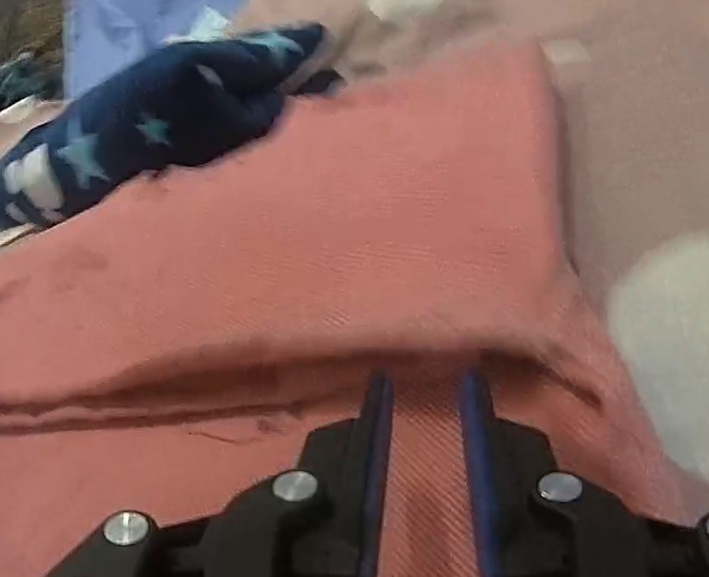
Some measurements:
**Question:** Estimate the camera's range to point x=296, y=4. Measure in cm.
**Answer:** 55.7

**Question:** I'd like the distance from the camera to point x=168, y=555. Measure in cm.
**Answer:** 7.3

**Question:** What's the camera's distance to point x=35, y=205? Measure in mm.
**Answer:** 450

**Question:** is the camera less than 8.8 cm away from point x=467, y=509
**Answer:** No

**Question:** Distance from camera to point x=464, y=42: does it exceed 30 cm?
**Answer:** Yes

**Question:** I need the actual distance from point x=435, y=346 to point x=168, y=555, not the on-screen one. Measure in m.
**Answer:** 0.091

